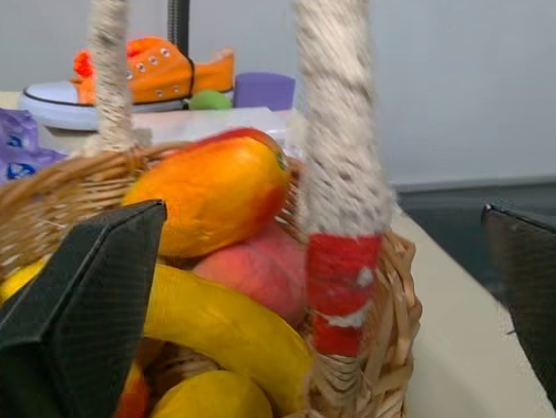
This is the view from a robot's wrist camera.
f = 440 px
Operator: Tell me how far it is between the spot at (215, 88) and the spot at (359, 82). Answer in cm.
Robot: ~55.4 cm
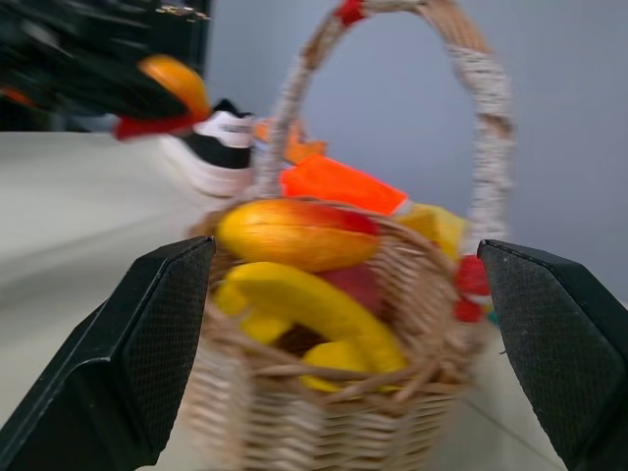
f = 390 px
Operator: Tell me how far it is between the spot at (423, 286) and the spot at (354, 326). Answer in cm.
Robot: ~6.7 cm
